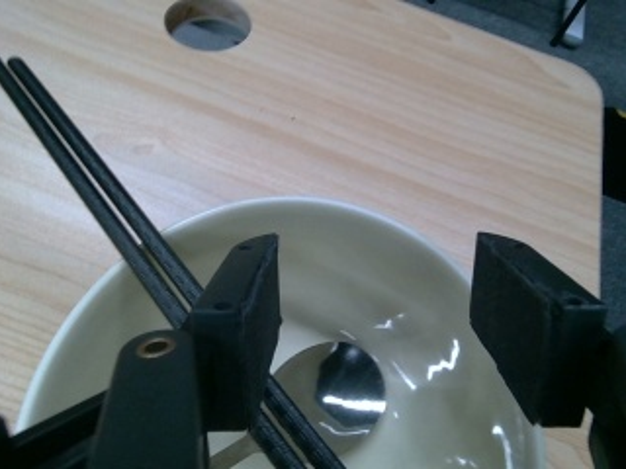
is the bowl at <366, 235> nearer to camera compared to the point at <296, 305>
yep

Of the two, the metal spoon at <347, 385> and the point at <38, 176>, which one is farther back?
the point at <38, 176>

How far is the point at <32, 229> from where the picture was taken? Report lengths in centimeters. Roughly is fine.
Approximately 19 centimeters.

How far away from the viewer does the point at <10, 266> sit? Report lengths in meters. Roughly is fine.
Looks like 0.18 meters.

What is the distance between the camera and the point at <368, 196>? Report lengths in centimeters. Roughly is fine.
Looks like 22 centimeters.

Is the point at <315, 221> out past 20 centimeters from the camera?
nope

